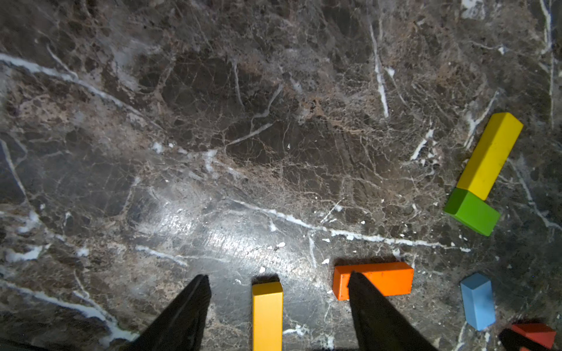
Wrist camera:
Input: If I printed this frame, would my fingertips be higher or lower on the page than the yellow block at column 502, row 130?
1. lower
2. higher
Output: 1.
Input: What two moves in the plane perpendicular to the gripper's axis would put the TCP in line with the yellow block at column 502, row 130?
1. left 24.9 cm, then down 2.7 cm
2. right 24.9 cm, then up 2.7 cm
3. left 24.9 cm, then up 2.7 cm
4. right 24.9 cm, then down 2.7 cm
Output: 2.
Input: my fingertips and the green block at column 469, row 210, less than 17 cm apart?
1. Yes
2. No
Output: 2.
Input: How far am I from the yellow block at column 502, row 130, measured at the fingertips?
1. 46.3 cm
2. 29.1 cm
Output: 2.
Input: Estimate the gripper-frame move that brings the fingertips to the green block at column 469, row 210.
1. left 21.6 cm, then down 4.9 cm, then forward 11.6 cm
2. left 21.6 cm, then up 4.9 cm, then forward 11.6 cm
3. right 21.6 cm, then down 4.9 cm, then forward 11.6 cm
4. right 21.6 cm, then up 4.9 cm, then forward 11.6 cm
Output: 3.
